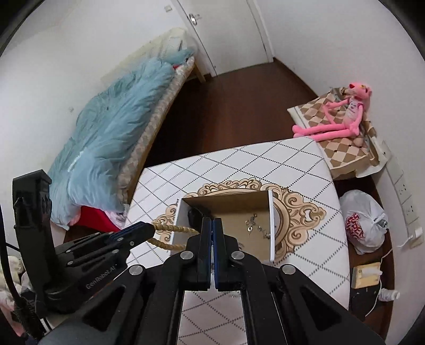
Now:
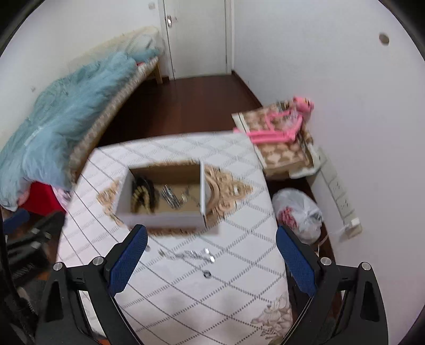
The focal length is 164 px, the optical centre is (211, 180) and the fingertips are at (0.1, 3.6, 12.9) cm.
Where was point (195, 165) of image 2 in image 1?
[261, 189]
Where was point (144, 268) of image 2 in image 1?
[204, 304]
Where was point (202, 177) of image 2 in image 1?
[271, 208]
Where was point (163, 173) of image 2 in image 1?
[223, 202]
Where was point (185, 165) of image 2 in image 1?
[248, 190]
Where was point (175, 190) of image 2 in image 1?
[238, 219]
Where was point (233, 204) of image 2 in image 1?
[304, 234]
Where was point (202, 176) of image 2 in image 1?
[271, 207]
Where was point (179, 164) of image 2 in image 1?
[240, 187]
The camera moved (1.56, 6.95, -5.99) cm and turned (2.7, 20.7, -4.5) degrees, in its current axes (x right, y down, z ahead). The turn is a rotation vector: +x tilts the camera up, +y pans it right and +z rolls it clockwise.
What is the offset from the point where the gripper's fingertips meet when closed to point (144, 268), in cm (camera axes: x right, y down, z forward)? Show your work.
Same point in image 1: (204, 304)
Lens distortion: too large to triangulate
Depth ≈ 27.5 cm
Right of the camera ≈ -13.5 cm
Down from the camera ≈ 17.8 cm
Offset = (right, down, depth) - fingertips = (-13.5, 17.8, 27.5) - (0.1, 3.6, 12.9) = (-13.6, 14.2, 14.6) cm
Would closing now pinch that exact spot? no
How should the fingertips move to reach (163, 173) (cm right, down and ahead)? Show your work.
Same point in image 1: (223, 202)
Lens distortion: small
Without the rotation = (223, 202) rotated by (-2.7, -20.7, 4.5) degrees = (160, 210)
Parallax in y = 210 - 173 = 37 px
Pixels from centre = 210 - 180 = 30 px
Depth = (focal length · move down - pixels from centre · move ahead) / parallax = (164 · 6.95 - 30 · (-5.99)) / 37 = (1139.8 - (-179.7)) / 37 = 1319.5 / 37 = 35.7 cm
Right of the camera ≈ -10.8 cm
Down from the camera ≈ -1.5 cm
Offset = (right, down, depth) - fingertips = (-10.8, -1.5, 35.7) - (0.1, 3.6, 12.9) = (-10.9, -5.1, 22.8) cm
Would closing now pinch that exact spot? no
